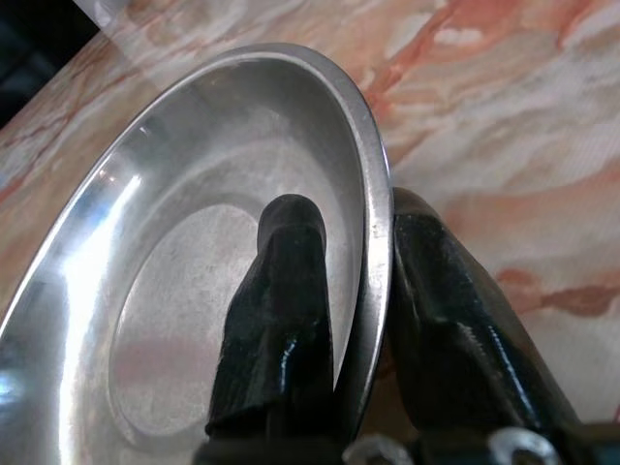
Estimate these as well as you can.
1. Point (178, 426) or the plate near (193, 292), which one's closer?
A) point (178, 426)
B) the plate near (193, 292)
A) point (178, 426)
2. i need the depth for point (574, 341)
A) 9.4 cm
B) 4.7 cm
A) 9.4 cm
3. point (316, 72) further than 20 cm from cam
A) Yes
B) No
B) No
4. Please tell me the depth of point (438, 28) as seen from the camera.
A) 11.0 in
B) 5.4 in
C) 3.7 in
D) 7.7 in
D) 7.7 in
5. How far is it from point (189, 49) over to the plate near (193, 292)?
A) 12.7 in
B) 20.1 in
A) 12.7 in
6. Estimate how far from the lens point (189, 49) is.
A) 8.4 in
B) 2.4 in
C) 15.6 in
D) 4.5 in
C) 15.6 in
